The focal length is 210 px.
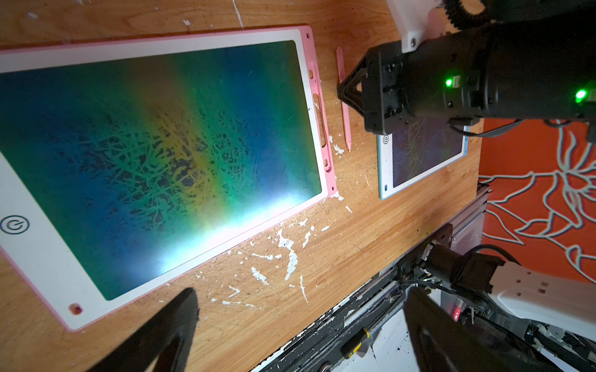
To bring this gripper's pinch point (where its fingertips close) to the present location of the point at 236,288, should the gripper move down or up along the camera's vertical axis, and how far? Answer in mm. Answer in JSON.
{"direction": "down", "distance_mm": 68}

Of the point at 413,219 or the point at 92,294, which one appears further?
the point at 413,219

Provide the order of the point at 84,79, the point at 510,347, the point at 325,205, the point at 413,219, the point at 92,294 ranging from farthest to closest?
the point at 510,347
the point at 413,219
the point at 325,205
the point at 92,294
the point at 84,79

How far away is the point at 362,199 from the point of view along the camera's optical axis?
0.329 metres

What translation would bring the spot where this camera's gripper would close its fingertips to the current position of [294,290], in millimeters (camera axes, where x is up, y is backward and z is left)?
(-93, -197, 7)

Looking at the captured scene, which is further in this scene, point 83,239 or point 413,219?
point 413,219

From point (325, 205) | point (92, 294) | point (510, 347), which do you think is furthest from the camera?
point (510, 347)

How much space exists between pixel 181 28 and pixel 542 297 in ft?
1.765

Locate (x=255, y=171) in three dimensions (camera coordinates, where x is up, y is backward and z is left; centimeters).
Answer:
(1.0, -22.6, 4.8)

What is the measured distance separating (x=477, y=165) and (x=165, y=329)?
677 millimetres

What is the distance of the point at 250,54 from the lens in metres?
0.200

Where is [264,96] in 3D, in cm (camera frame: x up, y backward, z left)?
(8.2, -21.4, 3.7)

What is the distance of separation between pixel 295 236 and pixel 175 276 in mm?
138

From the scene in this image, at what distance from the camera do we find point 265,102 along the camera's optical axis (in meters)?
0.217

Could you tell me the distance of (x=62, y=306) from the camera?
0.165 meters

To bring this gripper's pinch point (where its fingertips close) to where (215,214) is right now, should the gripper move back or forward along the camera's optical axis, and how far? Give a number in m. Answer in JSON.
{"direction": "forward", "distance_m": 0.117}

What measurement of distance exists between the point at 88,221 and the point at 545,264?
0.903m

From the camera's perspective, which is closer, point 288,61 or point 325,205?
point 288,61

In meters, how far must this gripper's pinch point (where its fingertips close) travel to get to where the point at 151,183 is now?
0.160

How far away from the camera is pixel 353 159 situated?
0.301m

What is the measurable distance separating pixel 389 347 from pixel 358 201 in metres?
0.371

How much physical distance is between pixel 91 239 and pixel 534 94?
32.2 cm

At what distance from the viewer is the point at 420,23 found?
0.173 meters

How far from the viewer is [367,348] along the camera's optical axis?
406mm

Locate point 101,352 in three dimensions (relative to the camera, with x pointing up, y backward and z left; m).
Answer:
(-0.144, -0.187, 0.178)

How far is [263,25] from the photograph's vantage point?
20.4cm

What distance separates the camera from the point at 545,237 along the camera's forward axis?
0.524 meters
